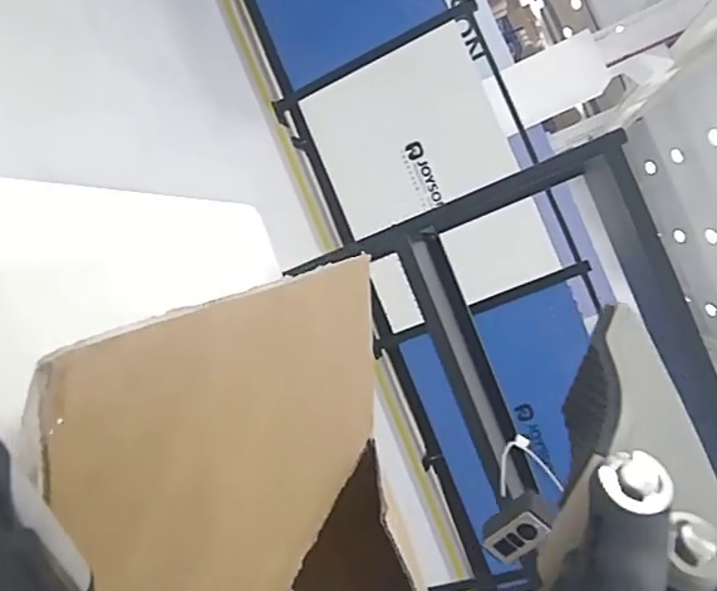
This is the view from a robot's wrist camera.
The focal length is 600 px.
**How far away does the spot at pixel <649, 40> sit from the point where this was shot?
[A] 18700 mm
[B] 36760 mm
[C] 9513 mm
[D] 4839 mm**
D

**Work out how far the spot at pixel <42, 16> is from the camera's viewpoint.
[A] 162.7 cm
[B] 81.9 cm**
A

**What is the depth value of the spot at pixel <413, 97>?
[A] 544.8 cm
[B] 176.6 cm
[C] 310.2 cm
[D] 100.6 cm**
C

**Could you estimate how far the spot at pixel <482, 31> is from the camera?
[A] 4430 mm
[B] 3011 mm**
B

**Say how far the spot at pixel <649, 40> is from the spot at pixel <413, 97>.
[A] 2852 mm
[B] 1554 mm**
A

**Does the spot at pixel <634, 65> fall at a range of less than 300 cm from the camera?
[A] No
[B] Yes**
A

